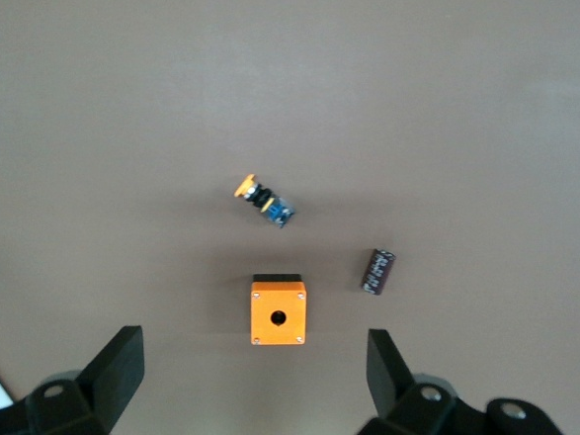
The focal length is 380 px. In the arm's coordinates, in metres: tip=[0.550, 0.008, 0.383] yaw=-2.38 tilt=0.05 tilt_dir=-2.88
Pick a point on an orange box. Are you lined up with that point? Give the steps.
Orange box: pixel (278, 296)
Spot straight below the gripper: (262, 208)
Offset right in the picture ≈ 0.018 m
Offset up in the picture ≈ -0.115 m
Picture right, in the arm's axes = (cos(yaw), sin(yaw)) = (cos(-2.38), sin(-2.38)) = (-0.724, -0.690)
Picture up, in the arm's axes = (-sin(yaw), cos(yaw)) = (0.690, -0.724)
Move = offset right · picture right + offset up · picture up = 0.018 · (-0.724, -0.690) + (-0.115) · (0.690, -0.724) = (-0.092, 0.071) m
Target = tip + move = (0.550, 0.008) + (-0.092, 0.071) = (0.458, 0.079) m
Distance to move = √((-0.092)² + 0.071²) = 0.116 m
Lined up (within 0.02 m)? 0.116 ≥ 0.02, so no
